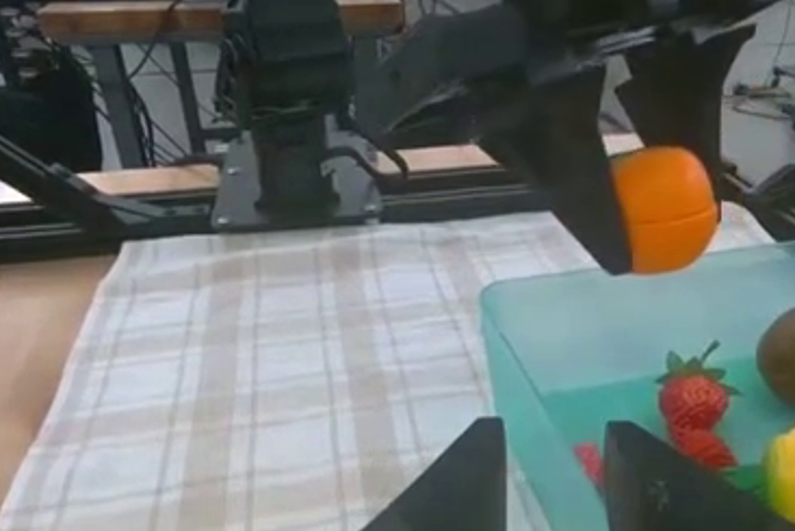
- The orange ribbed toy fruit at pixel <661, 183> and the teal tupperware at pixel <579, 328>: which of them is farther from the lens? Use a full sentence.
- In this photo, of the orange ribbed toy fruit at pixel <661, 183> and the teal tupperware at pixel <579, 328>, the more distant one is the teal tupperware.
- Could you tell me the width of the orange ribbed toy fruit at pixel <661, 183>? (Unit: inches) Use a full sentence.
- For the orange ribbed toy fruit at pixel <661, 183>, the width is 1.4 inches.
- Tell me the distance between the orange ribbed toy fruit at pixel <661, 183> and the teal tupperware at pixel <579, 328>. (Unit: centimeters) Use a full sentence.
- The orange ribbed toy fruit at pixel <661, 183> and the teal tupperware at pixel <579, 328> are 11.9 centimeters apart.
